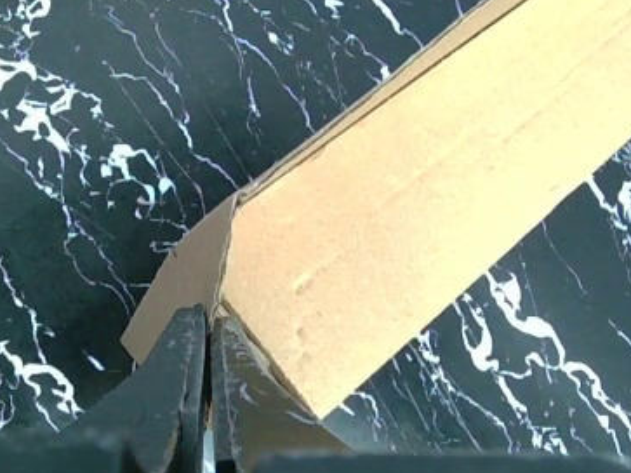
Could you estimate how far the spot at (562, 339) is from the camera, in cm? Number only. 45.8
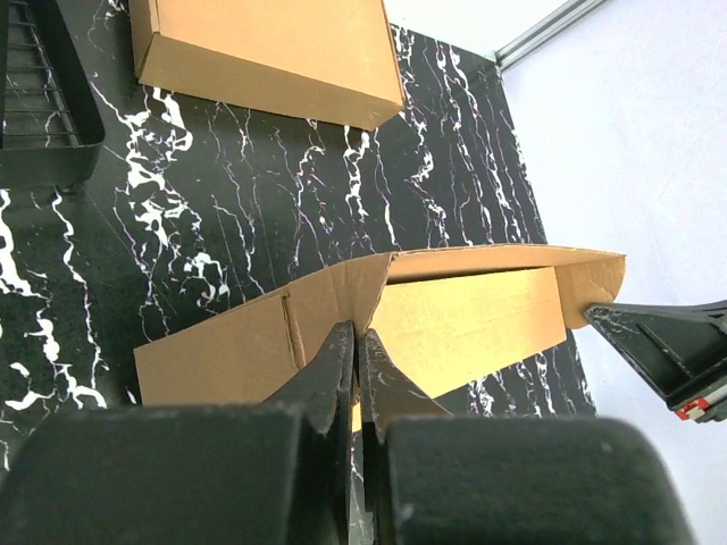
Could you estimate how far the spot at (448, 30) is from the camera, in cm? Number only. 68.8
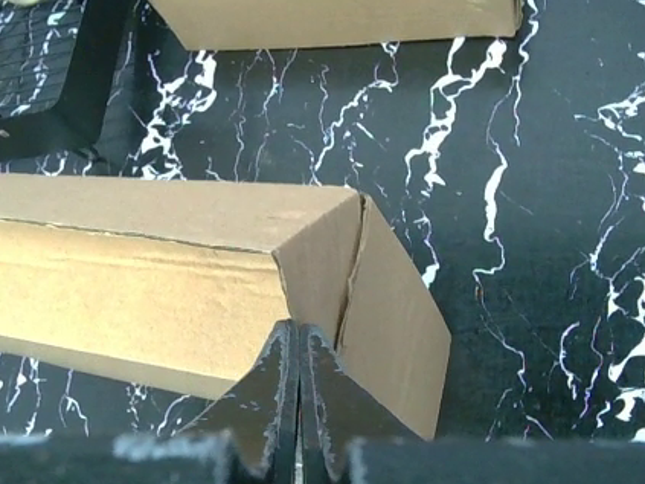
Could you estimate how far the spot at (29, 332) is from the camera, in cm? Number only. 20.6
